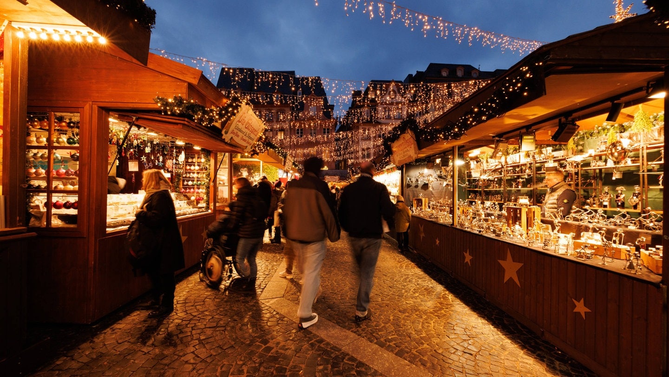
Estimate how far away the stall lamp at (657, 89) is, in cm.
284.0
